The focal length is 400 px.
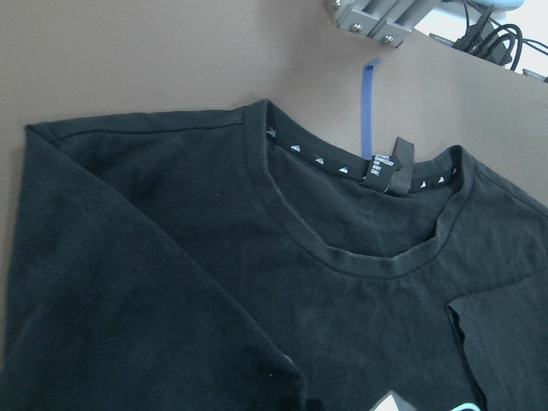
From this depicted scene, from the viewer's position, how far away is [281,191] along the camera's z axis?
27.5 cm

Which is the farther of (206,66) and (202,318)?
(206,66)

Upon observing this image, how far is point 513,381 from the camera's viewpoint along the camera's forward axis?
30.4 cm

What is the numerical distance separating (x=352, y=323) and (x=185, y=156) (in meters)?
0.157

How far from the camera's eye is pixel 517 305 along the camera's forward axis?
12.91 inches

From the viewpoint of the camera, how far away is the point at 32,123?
23.3cm

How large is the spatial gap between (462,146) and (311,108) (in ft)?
0.504

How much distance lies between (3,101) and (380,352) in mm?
283

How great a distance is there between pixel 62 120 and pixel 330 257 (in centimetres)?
19.1

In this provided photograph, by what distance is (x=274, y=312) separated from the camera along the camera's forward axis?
25.0 centimetres

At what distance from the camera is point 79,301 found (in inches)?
8.13

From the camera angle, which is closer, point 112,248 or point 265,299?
point 112,248

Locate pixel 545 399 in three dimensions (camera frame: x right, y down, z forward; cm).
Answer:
(21.3, 15.0, 30.9)

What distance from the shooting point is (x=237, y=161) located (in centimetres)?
26.5

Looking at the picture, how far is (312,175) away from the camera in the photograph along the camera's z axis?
28.8 centimetres

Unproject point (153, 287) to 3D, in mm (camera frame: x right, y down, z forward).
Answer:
(-67, 44, 220)

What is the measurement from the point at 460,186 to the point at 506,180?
65 mm

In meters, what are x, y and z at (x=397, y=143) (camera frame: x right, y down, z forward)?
(0.103, -0.054, 0.332)

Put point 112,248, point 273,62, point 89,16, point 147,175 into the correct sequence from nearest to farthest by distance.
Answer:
point 112,248, point 147,175, point 89,16, point 273,62

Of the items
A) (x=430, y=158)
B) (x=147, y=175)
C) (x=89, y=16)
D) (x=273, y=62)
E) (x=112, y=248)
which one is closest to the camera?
(x=112, y=248)

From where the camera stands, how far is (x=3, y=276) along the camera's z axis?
0.207 m

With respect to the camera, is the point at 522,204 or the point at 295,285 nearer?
the point at 295,285

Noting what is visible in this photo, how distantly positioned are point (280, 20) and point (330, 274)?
207 mm
